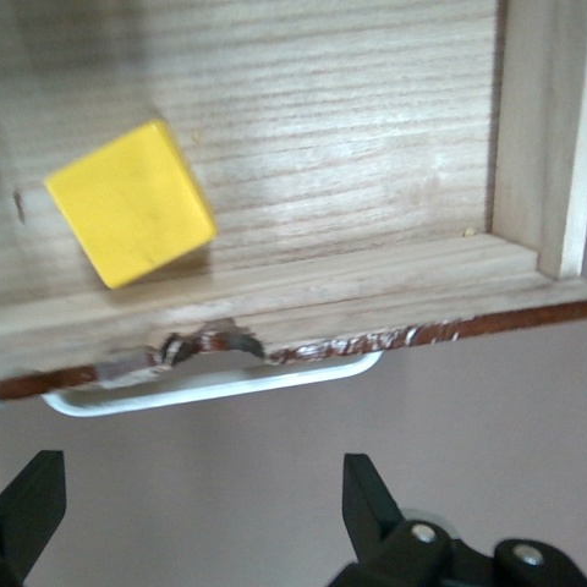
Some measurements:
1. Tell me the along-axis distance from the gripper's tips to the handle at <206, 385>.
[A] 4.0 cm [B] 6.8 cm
[B] 6.8 cm
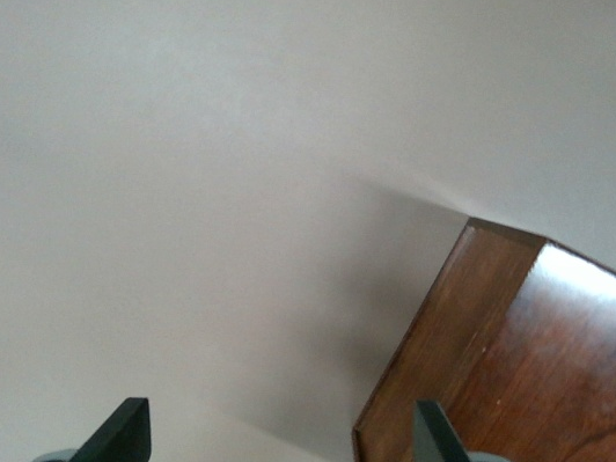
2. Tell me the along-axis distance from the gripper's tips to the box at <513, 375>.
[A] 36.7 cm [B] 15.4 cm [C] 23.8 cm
[C] 23.8 cm
